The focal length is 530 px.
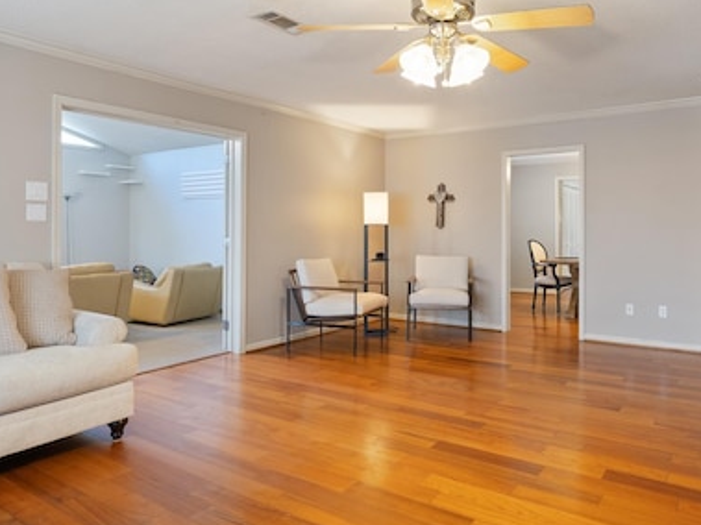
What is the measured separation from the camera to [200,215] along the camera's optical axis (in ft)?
26.2

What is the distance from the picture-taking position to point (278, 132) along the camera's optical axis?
5263 millimetres

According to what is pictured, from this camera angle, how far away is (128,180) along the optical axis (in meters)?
8.72

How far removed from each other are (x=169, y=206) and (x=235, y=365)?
4.45 metres

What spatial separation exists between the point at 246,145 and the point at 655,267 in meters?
4.01

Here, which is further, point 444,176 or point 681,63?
point 444,176

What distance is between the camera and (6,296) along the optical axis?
10.1 ft

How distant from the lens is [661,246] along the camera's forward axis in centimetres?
474

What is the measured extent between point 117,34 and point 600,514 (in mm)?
3673

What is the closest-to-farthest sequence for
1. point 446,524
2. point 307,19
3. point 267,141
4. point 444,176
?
point 446,524
point 307,19
point 267,141
point 444,176

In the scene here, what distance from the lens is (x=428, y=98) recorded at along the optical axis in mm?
4729

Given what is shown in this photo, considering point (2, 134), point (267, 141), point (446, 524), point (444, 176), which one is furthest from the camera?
point (444, 176)

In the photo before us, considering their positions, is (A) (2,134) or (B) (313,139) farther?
(B) (313,139)

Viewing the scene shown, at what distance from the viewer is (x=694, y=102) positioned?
4434mm

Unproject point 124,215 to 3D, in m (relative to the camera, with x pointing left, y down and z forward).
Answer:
(3.50, -0.78, 8.82)

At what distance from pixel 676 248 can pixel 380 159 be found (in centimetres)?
348

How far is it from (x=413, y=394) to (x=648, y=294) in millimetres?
2728

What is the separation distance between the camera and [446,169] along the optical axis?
6.18m

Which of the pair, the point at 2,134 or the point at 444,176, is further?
the point at 444,176

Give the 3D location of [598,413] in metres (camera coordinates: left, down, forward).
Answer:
(-1.55, 0.93, 3.23)

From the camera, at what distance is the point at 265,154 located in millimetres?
5154

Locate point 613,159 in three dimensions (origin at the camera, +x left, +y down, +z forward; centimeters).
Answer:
(-262, -102, 498)

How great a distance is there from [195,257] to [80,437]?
499 cm
